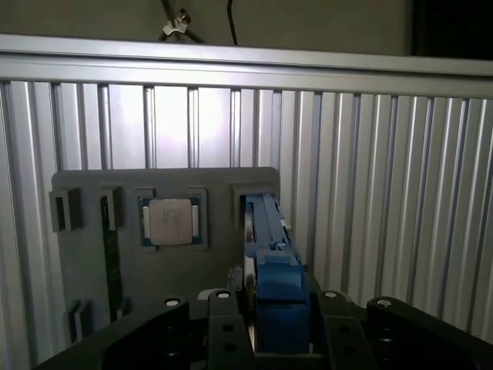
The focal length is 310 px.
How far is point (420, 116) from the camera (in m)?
0.309
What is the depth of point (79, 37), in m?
0.259
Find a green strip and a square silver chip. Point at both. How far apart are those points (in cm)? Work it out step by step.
Green strip: at (110, 235), depth ≈ 27.2 cm
Square silver chip: at (170, 215), depth ≈ 27.2 cm
Gap across the image ≈ 5.7 cm
Depth gap = 27.2 − 27.2 = 0.0 cm
Total distance = √(gap across the image² + depth gap²) = √(5.7² + 0.0²) = 5.7 cm
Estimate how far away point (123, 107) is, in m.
0.272
